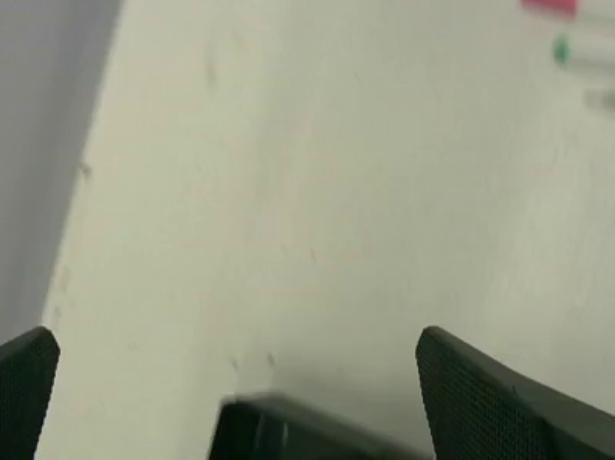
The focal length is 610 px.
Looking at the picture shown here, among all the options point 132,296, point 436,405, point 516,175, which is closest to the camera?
point 436,405

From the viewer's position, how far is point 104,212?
0.45 meters

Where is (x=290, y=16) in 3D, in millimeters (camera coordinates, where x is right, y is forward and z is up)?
(-12, 401, 138)

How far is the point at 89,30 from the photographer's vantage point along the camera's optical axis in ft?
1.56

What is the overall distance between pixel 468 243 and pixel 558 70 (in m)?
0.10

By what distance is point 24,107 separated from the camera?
1.440ft

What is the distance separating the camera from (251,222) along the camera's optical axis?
390 mm

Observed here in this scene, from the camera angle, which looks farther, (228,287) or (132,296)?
(132,296)

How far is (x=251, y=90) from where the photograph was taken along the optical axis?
405 mm

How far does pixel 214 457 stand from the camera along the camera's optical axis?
0.32 m

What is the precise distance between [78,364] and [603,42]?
0.39 m

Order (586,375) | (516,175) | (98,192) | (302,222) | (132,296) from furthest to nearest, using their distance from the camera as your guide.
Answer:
(98,192), (132,296), (302,222), (516,175), (586,375)

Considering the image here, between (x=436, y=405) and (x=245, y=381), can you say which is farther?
(x=245, y=381)

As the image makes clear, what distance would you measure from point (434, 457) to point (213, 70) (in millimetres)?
285

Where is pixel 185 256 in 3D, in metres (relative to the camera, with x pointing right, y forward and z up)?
(-0.084, 0.409, -0.018)

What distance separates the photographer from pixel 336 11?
386 mm

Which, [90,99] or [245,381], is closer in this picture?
[245,381]

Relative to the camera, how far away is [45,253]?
0.47 metres

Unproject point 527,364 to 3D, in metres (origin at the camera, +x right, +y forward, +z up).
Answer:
(0.111, 0.310, -0.068)

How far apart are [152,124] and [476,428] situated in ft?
1.24

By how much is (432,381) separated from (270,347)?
0.25 metres

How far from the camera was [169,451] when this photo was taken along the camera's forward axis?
0.39 metres

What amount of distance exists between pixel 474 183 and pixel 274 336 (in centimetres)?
14.7
